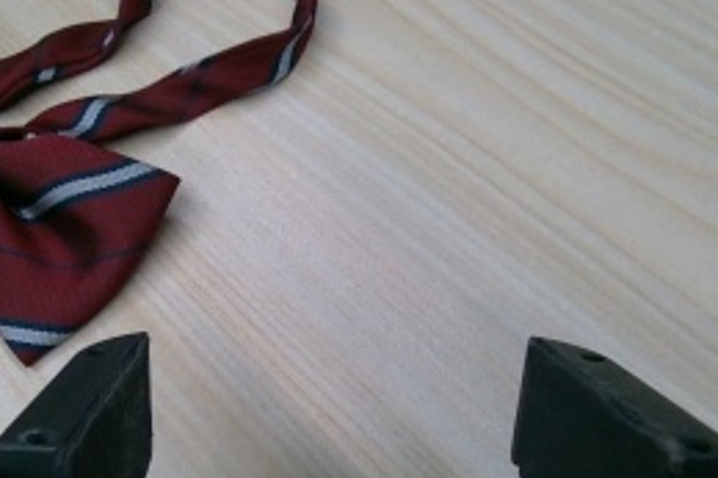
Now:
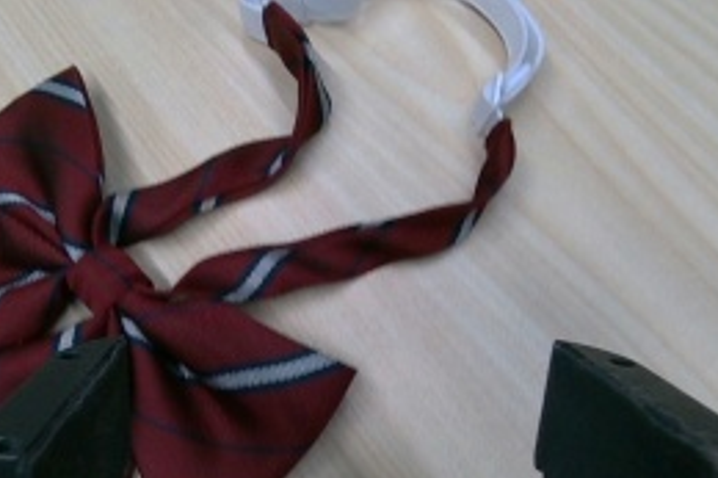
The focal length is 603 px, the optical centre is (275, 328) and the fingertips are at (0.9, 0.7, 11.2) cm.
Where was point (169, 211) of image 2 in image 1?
[9, 79]
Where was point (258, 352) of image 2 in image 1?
[86, 165]
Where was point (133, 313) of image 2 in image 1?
out of view
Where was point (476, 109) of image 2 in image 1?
out of view
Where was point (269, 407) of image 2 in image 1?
[101, 215]
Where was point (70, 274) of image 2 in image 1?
out of view
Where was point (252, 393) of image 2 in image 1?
[84, 200]
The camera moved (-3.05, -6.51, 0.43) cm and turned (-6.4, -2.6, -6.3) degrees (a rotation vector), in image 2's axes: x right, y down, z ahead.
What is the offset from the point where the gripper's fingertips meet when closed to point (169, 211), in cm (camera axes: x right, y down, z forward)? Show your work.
Same point in image 1: (9, 79)
Lens distortion: small
Without the rotation = (9, 79) rotated by (6.4, 2.6, 6.3) degrees = (61, -26)
Parallax in y = -26 - 211 = -237 px
Pixels from centre = -26 - 328 = -354 px
Depth = (focal length · move down - pixels from centre · move ahead) / parallax = (603 · (-6.51) - (-354) · 0.43) / (-237) = (-3925.53 - (-152.22)) / (-237) = -3773.31 / (-237) = 15.9 cm
Right of the camera = (x - centre x) · depth / focal length = (169 - 275) · 15.9 / 603 = -2.8 cm
Down from the camera = (y - centre y) · depth / focal length = (211 - 328) · 15.9 / 603 = -3.1 cm
From the fingertips = (right, down, depth) - fingertips = (-2.8, -3.1, 15.9) - (0.9, 0.7, 11.2) = (-3.7, -3.8, 4.7) cm
Between the fingers? no
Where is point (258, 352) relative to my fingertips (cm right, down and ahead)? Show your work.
Same point in image 1: (86, 165)
Lens distortion: small
Without the rotation = (86, 165) rotated by (6.4, 2.6, 6.3) degrees = (132, 74)
Parallax in y = 74 - 352 = -278 px
Pixels from centre = 74 - 328 = -254 px
Depth = (focal length · move down - pixels from centre · move ahead) / parallax = (603 · (-6.51) - (-254) · 0.43) / (-278) = (-3925.53 - (-109.22)) / (-278) = -3816.31 / (-278) = 13.7 cm
Right of the camera = (x - centre x) · depth / focal length = (258 - 275) · 13.7 / 603 = -0.4 cm
Down from the camera = (y - centre y) · depth / focal length = (352 - 328) · 13.7 / 603 = 0.5 cm
From the fingertips = (right, down, depth) - fingertips = (-0.4, 0.5, 13.7) - (0.9, 0.7, 11.2) = (-1.3, -0.2, 2.5) cm
Between the fingers? no
